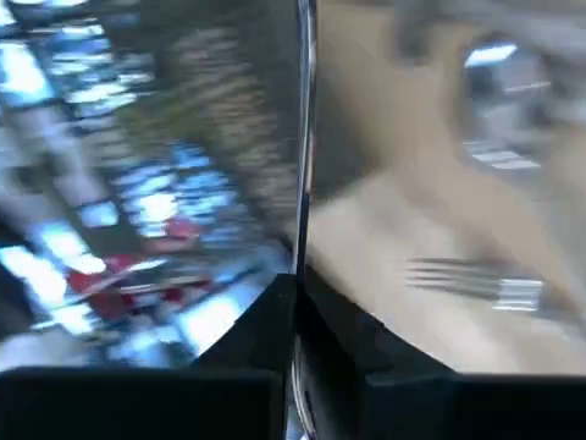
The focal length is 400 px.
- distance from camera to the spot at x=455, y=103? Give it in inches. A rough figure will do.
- I'd estimate 8 in.
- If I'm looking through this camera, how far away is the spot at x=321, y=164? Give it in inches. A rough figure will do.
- Depth: 10 in.
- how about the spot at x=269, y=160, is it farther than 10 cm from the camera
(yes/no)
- Yes.
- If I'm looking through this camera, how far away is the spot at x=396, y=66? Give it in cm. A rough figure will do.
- 23 cm or so.
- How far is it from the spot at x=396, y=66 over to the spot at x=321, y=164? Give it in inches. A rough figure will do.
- That's roughly 3 in.
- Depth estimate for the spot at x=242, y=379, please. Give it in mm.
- 34 mm from the camera.
